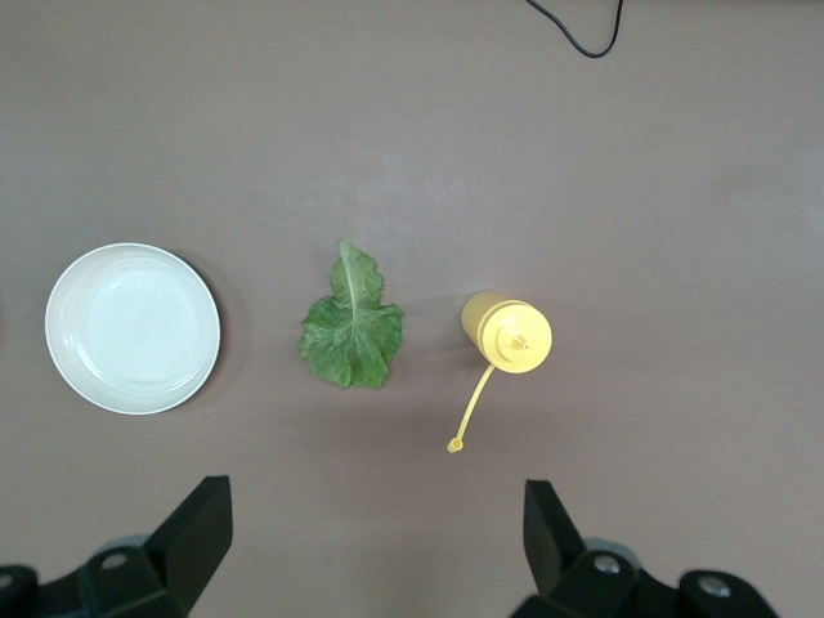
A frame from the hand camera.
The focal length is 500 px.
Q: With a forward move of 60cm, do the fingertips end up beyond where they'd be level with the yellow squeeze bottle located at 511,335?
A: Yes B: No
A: A
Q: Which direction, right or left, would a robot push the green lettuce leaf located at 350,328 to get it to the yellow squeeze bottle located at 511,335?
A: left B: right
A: B
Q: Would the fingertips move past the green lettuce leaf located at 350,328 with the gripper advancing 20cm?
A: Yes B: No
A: B
